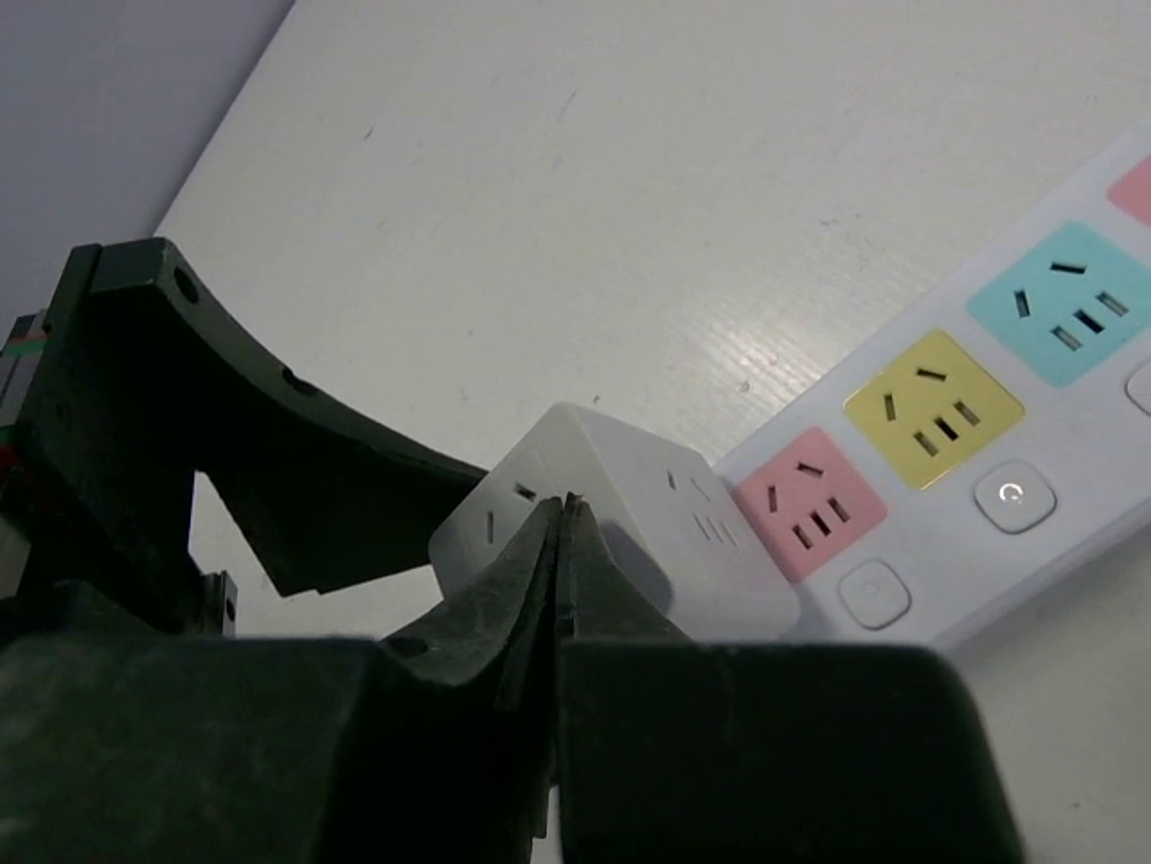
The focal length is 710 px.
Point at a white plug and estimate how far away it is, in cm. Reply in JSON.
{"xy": [673, 526], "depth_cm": 16.9}
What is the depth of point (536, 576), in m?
0.101
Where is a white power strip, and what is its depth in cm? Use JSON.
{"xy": [968, 459], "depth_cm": 18.1}
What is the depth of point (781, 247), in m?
0.261
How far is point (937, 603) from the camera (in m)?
0.181
